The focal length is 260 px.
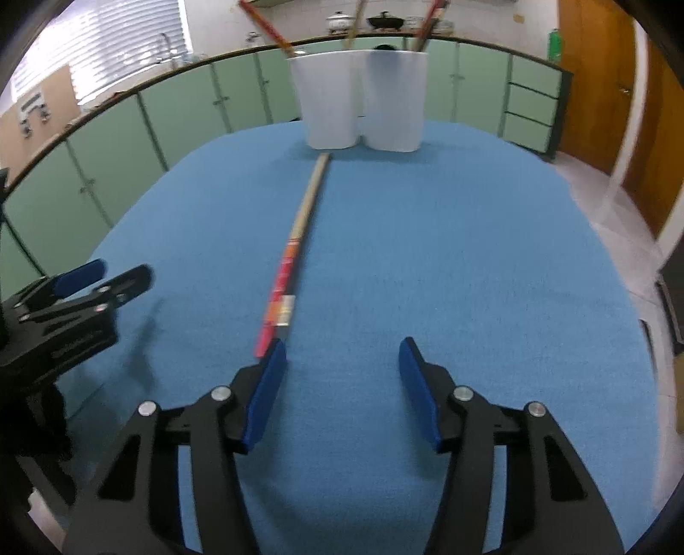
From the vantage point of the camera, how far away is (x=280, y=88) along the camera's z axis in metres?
1.633

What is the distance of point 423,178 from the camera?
0.234 metres

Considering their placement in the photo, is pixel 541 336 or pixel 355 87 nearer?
pixel 541 336

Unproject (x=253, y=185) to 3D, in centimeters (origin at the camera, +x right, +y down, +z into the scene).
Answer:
(-9.6, -10.0, 25.4)

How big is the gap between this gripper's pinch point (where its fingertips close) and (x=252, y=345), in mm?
52

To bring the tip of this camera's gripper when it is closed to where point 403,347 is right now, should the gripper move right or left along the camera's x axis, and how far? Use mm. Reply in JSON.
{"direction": "right", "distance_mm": 27}

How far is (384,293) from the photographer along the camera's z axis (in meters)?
0.152

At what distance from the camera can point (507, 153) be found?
0.929ft

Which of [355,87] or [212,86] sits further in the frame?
[212,86]

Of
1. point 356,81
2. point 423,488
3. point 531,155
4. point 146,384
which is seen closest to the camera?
point 423,488

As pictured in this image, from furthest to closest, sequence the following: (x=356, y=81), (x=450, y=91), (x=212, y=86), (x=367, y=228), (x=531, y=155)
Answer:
(x=450, y=91), (x=212, y=86), (x=531, y=155), (x=356, y=81), (x=367, y=228)

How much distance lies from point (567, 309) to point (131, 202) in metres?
1.563

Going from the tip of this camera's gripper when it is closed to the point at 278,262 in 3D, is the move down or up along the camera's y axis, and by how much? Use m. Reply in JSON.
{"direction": "up", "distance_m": 0.048}

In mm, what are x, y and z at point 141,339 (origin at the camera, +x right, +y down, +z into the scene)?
(-143, 43, 142)

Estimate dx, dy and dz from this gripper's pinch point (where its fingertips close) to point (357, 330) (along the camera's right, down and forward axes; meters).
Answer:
(0.006, -0.009, 0.009)

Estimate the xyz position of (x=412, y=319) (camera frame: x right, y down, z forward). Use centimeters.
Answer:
(3.8, 2.2, 14.0)

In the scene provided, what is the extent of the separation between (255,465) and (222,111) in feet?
5.791

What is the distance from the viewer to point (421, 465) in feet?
0.298

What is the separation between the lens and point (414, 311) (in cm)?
14.3

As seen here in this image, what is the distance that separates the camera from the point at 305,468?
0.094 metres

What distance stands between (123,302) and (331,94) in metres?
0.276

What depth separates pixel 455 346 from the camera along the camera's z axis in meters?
0.126

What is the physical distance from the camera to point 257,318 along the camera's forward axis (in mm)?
148

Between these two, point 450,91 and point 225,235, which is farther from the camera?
point 450,91

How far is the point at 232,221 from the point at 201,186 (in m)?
0.116

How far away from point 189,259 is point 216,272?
0.037 meters

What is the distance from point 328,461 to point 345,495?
0.72 inches
